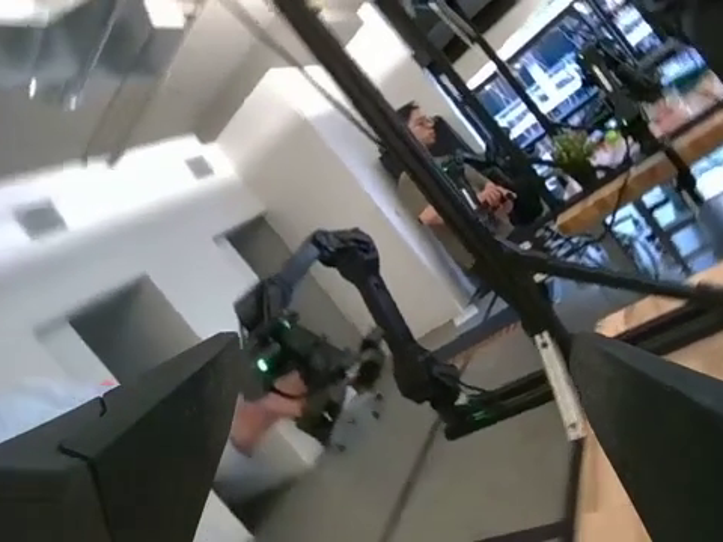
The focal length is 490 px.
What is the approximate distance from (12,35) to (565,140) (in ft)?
7.567

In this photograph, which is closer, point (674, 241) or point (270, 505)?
point (674, 241)

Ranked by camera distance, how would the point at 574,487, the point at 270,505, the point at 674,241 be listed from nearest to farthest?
the point at 574,487 < the point at 674,241 < the point at 270,505

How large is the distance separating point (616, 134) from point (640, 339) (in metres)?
1.356

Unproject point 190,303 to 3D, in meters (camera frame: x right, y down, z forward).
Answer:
(-1.395, 0.265, 4.049)

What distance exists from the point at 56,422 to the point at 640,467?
0.093 metres

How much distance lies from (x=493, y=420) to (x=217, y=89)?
427.2 centimetres

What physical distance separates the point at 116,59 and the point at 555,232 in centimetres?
240.0

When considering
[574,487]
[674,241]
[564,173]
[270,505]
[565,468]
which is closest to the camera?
[574,487]

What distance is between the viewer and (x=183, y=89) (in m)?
3.986

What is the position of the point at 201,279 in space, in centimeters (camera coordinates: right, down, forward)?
(-135.9, 7.0, 420.5)

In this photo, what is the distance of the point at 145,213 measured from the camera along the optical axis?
415.7 centimetres

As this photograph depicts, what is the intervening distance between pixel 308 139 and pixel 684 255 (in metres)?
3.115

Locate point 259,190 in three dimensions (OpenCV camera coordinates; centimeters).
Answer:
(-100.0, -79.6, 487.3)

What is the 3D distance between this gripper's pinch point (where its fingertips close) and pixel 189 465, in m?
0.052

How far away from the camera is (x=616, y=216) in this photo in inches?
62.57

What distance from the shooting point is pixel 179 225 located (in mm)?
4304

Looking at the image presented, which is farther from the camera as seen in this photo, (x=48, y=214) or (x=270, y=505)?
(x=270, y=505)

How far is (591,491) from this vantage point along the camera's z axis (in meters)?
0.541

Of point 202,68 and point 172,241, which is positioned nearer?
point 202,68

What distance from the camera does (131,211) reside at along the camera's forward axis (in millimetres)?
4089

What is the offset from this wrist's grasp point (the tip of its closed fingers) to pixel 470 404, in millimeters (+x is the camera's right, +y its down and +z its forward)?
(180, 218, 755)

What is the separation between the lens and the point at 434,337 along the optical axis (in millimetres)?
4739

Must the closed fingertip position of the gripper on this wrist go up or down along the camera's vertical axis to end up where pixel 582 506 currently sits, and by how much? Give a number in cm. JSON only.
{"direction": "down", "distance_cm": 24.1}

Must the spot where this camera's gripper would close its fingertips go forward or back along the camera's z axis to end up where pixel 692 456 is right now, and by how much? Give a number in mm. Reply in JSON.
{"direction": "back", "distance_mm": 36}

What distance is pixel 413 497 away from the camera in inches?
105.83

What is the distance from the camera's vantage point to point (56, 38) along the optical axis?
2232 mm
